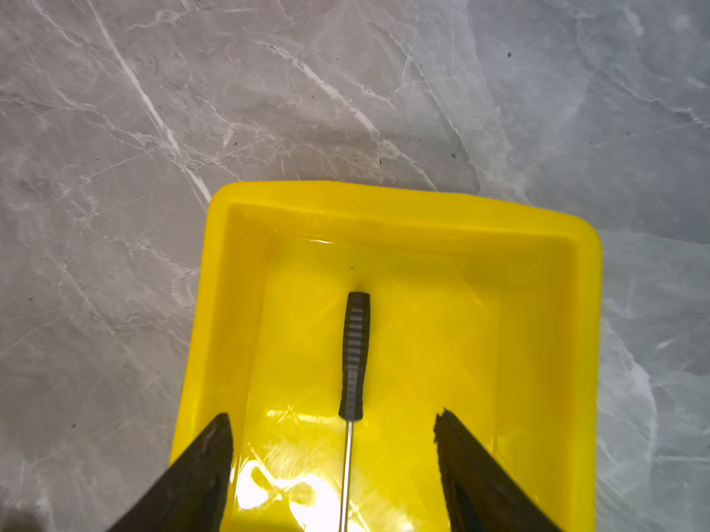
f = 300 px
Estimate the camera's range to the yellow bin at x=378, y=197. Use m.
0.146

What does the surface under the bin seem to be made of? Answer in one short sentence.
It seems to be made of marble or a marble-look stone tile.

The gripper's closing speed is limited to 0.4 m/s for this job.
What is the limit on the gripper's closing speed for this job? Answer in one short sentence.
The closing speed is limited to 0.4 m/s.

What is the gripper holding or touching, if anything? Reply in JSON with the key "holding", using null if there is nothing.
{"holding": null}

What's the camera's distance to the screwdriver at x=356, y=355? Use m.
0.192

camera to the spot at pixel x=396, y=314 distance pls
Use m.
0.207

So how far is the screwdriver at x=356, y=355 from the yellow bin at x=378, y=197? Use m.
0.096

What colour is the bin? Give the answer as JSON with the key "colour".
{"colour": "yellow"}

